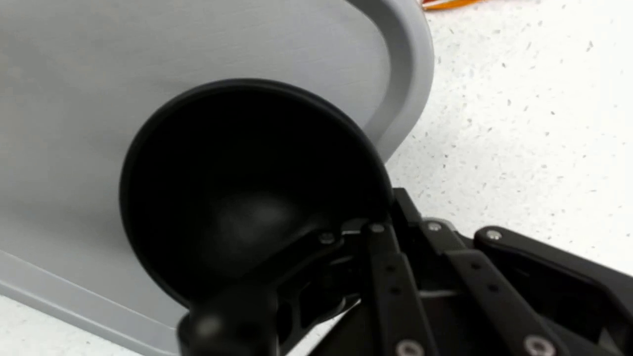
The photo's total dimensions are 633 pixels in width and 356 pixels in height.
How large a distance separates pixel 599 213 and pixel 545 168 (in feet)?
0.18

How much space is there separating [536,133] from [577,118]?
2.4 cm

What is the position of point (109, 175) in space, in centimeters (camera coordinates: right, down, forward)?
(-13.6, 0.1, 23.3)

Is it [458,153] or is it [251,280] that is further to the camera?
[458,153]

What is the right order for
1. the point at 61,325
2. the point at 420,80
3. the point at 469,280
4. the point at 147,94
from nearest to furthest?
1. the point at 469,280
2. the point at 420,80
3. the point at 147,94
4. the point at 61,325

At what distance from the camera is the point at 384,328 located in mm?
74

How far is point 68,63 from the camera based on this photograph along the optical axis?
0.676ft

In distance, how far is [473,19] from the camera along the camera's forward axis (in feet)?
0.64

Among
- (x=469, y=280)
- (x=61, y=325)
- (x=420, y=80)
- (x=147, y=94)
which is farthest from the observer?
(x=61, y=325)

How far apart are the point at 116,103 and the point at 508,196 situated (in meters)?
0.25

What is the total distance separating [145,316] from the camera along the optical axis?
278mm

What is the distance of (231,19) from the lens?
0.20 metres

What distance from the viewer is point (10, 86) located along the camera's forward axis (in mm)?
212

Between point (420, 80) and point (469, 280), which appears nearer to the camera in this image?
point (469, 280)

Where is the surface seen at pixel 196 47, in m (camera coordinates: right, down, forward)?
(-0.069, -0.070, 0.201)

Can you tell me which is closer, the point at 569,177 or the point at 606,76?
the point at 606,76

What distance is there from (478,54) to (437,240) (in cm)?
13.3

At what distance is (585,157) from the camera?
22.5cm

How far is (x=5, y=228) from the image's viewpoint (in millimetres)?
250

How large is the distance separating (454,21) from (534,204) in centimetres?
13.0

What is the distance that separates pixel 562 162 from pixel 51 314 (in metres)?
0.36

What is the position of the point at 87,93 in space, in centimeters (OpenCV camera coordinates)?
(-13.6, -4.7, 21.2)

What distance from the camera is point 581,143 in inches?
8.71
